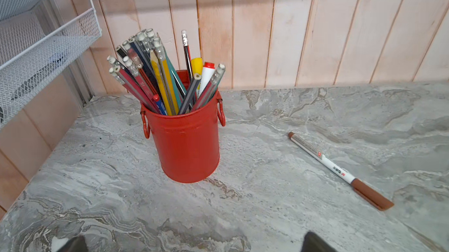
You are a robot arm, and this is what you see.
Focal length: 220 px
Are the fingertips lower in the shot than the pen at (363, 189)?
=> Yes.
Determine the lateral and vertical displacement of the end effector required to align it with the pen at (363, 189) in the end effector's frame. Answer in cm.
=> It's 20.2 cm right and 9.9 cm down.
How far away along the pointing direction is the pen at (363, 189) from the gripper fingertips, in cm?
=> Still 13.4 cm.
